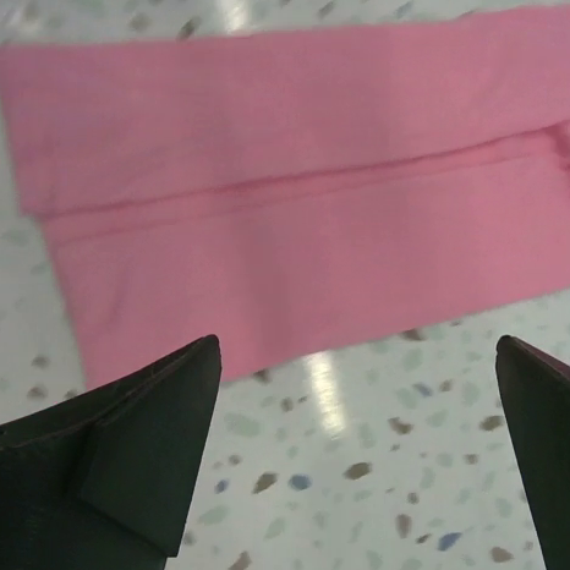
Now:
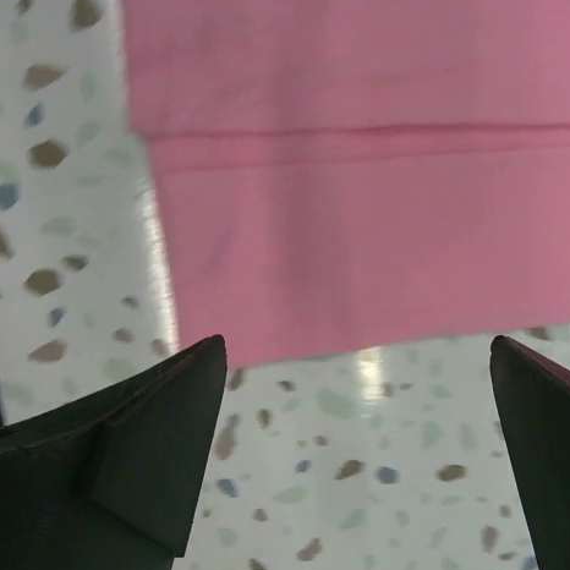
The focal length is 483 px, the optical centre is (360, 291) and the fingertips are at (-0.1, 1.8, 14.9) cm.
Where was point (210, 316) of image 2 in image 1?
[116, 361]
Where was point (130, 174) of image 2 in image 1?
[27, 250]
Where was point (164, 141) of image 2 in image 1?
[56, 219]
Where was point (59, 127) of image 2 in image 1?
out of view
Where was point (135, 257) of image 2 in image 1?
[39, 321]
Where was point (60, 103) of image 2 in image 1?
out of view
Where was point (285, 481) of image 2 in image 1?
[207, 503]
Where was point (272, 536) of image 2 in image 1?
[202, 557]
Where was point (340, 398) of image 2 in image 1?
[245, 418]
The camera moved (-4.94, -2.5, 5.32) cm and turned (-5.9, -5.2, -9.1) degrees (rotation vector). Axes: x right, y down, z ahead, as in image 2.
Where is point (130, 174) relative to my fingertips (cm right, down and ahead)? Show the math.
Match in image 1: (27, 250)
Lens distortion: small, but there's too little parallax to triangulate reliably
Estimated depth: about 26.8 cm
Right of the camera: about -12.9 cm
Down from the camera: about -6.6 cm
From the fingertips = (right, down, depth) - fingertips = (-12.9, -6.6, 26.8) - (-0.1, 1.8, 14.9) = (-12.8, -8.4, 11.9) cm
Between the fingers? no
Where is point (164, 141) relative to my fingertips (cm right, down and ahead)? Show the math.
Match in image 1: (56, 219)
Lens distortion: small, but there's too little parallax to triangulate reliably
Estimated depth: about 26.9 cm
Right of the camera = (x - centre x) * depth / focal length = (164 - 360) * 26.9 / 483 = -10.9 cm
Down from the camera = (y - centre y) * depth / focal length = (141 - 291) * 26.9 / 483 = -8.4 cm
From the fingertips = (right, down, depth) - fingertips = (-10.9, -8.4, 26.9) - (-0.1, 1.8, 14.9) = (-10.8, -10.2, 12.0) cm
Between the fingers? no
